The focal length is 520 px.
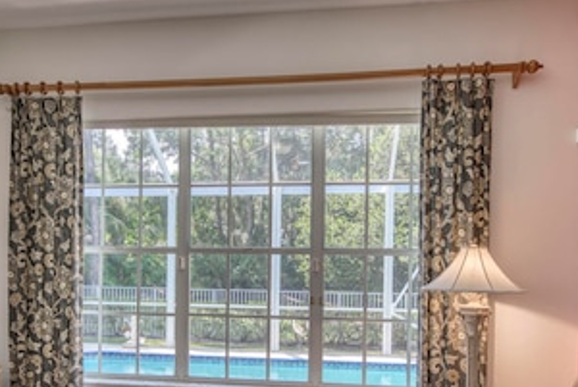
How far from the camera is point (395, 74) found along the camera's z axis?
3.17m

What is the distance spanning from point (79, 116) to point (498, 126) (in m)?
2.50

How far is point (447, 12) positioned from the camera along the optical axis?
3319mm

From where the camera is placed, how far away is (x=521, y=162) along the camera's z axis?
3179mm

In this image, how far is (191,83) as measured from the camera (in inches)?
129

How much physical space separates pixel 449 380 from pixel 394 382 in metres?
0.34

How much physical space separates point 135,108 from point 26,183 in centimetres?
85

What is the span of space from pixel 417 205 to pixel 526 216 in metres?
0.60

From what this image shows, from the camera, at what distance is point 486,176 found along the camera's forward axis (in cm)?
309

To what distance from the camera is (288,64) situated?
10.9 feet

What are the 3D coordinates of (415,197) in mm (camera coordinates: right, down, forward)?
(737, 46, 3262)

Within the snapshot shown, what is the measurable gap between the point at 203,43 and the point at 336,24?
32.0 inches

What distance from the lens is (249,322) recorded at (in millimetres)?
3208

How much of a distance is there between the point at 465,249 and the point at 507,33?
4.31 feet

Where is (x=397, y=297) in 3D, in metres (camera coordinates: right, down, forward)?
(0.64, 0.65, 3.19)

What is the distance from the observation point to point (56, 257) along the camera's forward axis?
3138 mm

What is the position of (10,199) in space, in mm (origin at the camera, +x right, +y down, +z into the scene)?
(-1797, 42, 3219)

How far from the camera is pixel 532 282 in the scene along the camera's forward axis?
3.08 meters
